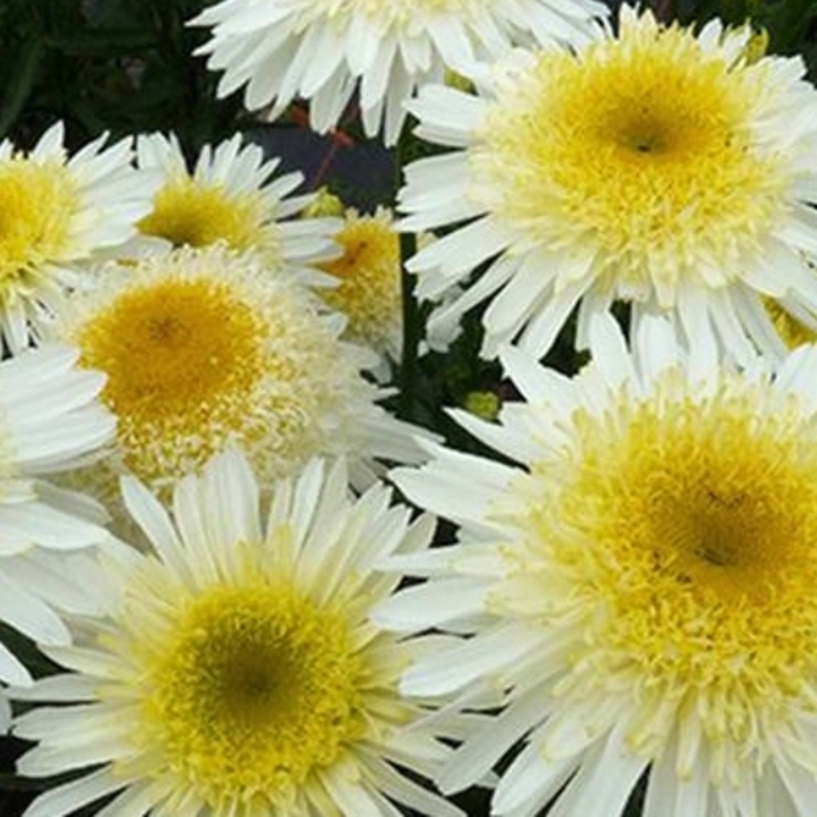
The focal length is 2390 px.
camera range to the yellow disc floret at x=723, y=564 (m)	0.343
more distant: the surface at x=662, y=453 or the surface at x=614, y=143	surface at x=614, y=143
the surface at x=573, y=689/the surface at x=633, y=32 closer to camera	surface at x=573, y=689
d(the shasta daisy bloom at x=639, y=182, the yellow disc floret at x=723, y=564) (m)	0.082
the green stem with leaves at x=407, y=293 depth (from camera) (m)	0.442
